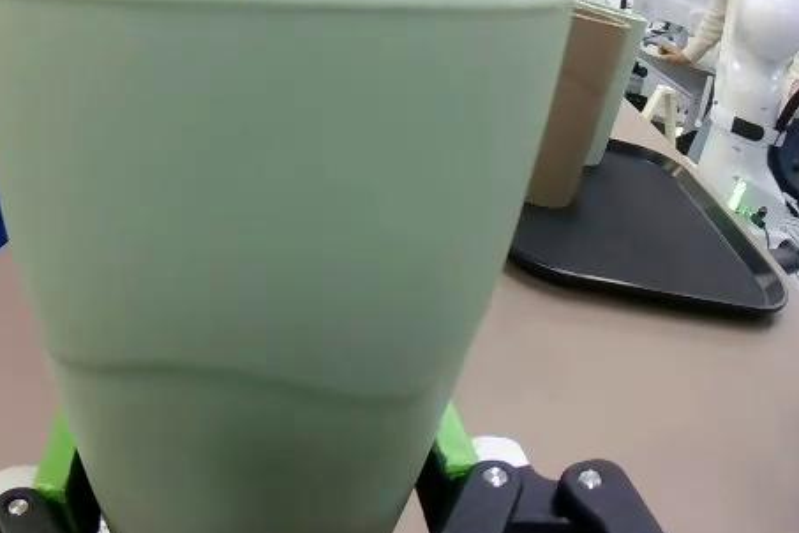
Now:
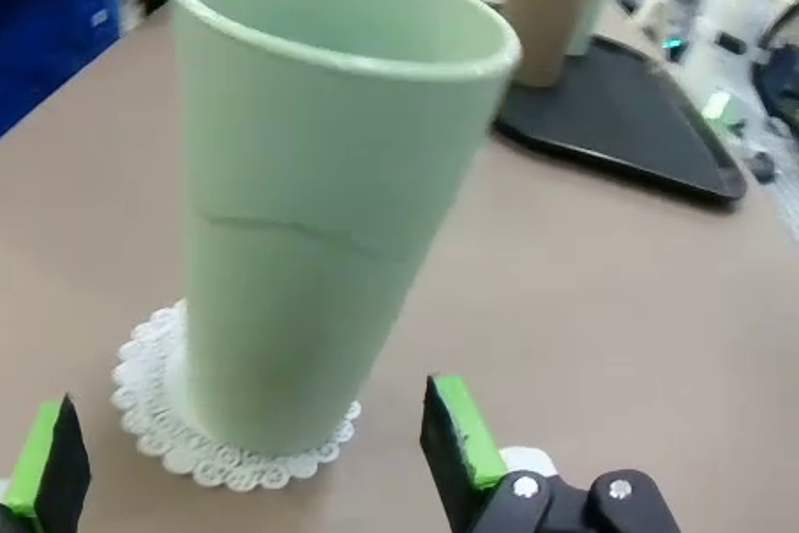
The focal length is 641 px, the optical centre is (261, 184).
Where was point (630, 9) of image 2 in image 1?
[639, 105]
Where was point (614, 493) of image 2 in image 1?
on the gripper
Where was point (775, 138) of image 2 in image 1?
[796, 222]
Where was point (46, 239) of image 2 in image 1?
out of view
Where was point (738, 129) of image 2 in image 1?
[759, 219]
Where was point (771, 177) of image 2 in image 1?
[798, 265]
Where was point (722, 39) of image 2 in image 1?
[736, 126]
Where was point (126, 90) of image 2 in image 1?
hidden
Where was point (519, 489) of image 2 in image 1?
on the gripper
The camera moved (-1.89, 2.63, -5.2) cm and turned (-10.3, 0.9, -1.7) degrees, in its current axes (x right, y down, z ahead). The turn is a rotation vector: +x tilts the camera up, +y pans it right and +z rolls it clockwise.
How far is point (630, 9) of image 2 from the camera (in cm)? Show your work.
Match in image 1: (639, 105)
Lens distortion: too large to triangulate
Estimated depth ≈ 211.0 cm
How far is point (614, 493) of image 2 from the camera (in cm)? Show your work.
Match in image 1: it moves with the camera, so can't triangulate
Estimated depth ≈ 8.6 cm
